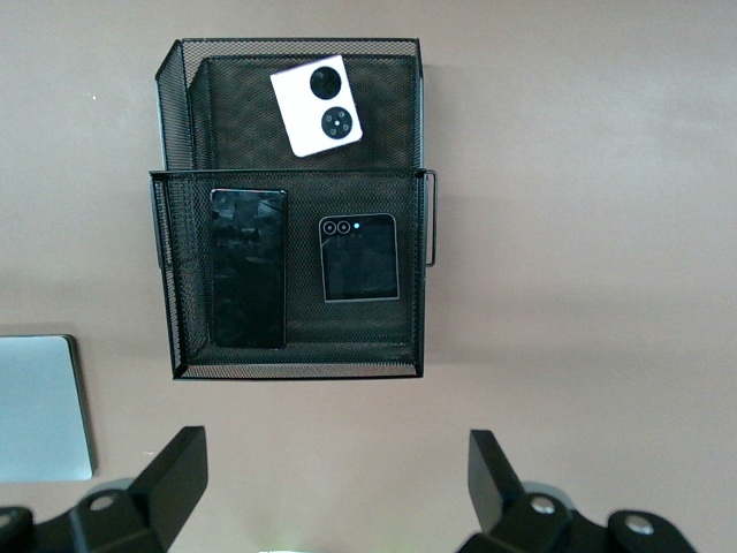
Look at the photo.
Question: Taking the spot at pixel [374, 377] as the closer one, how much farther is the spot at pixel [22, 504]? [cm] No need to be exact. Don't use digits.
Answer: Eighteen centimetres

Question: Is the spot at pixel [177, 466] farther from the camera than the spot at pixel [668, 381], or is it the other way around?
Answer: The spot at pixel [668, 381]

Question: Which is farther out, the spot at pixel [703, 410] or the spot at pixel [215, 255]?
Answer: The spot at pixel [703, 410]

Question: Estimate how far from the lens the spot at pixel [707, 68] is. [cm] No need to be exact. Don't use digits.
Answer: Fifty-two centimetres

